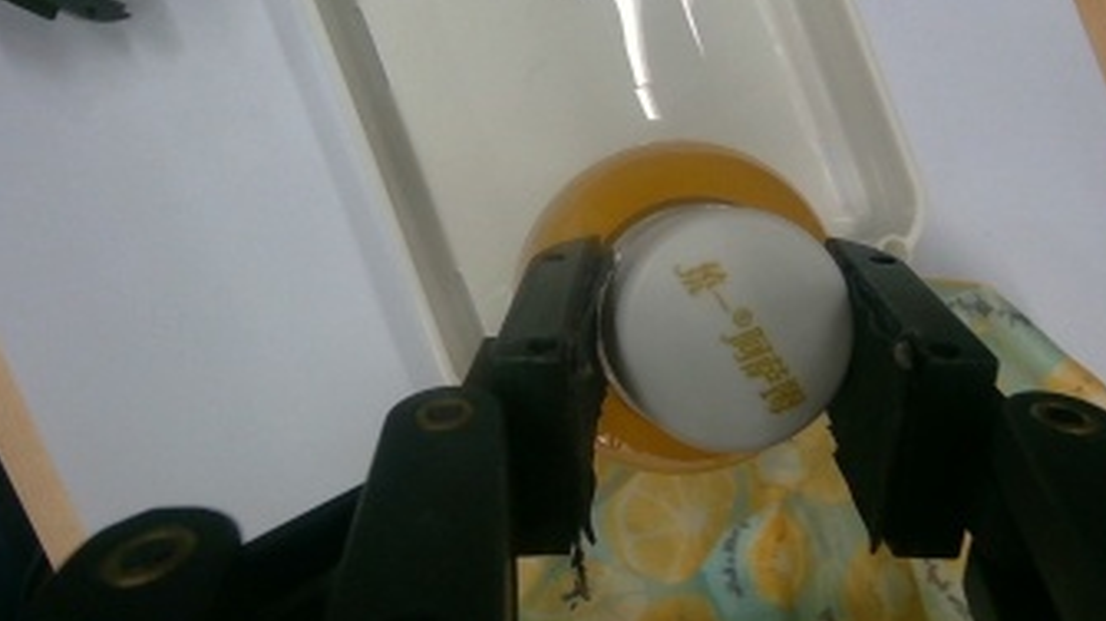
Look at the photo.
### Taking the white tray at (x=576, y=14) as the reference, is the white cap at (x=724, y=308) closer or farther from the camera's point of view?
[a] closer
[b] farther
a

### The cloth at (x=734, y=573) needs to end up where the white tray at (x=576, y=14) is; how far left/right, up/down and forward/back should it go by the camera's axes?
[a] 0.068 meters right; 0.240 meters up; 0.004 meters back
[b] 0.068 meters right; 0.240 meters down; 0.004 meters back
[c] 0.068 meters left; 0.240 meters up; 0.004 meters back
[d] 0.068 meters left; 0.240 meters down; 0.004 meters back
c

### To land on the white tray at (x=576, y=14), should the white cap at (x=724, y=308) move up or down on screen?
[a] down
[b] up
b

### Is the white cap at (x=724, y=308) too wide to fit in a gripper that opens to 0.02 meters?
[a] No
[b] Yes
b

